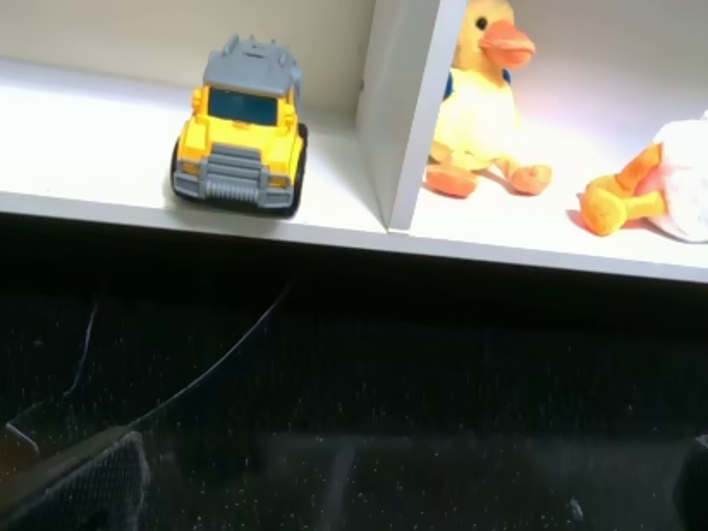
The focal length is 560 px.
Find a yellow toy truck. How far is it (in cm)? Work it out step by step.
Location: (241, 129)
Endpoints: (231, 207), (258, 44)
Size in the image = √((258 - 231)² + (207 - 44)²) = 165 px
Physical size ≈ 8.2 cm
Distance from the camera = focal length · physical size / size in the image = 560 · 8.2 / 165 = 27.8 cm
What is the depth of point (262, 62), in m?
0.264
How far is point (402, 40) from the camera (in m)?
0.297
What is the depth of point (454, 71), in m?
0.356
